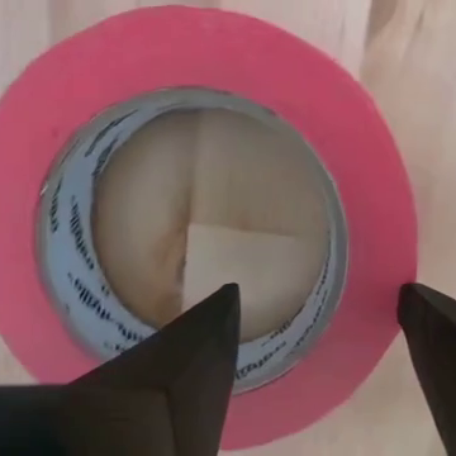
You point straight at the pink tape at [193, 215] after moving 4cm left and 2cm up.
